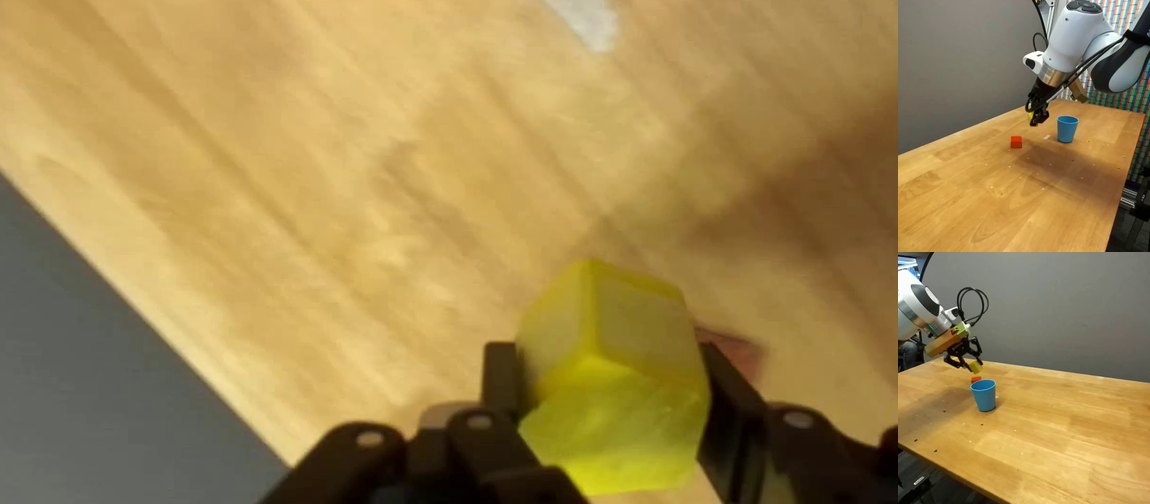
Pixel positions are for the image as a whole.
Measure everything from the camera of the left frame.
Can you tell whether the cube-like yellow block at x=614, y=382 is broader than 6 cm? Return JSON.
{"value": false}
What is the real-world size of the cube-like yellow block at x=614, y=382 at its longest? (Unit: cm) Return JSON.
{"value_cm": 5.6}
